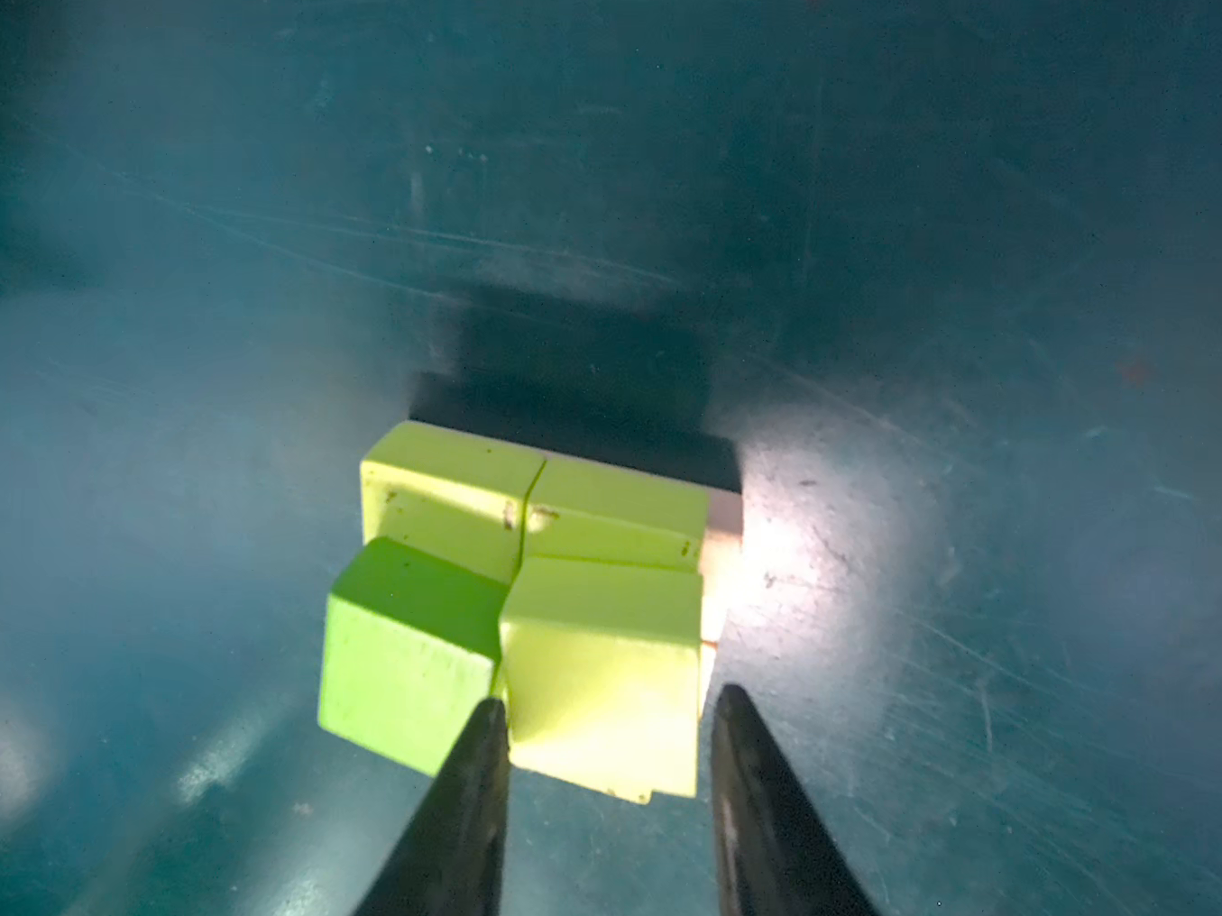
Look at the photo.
Can the hand, opened 40 mm, get around the green cube located at <410, 629>? Write 1 for yes and 0 for no.
1

Please tell me the depth of the green cube located at <410, 629> as seen from the camera. No need to be exact.
Around 96 mm.

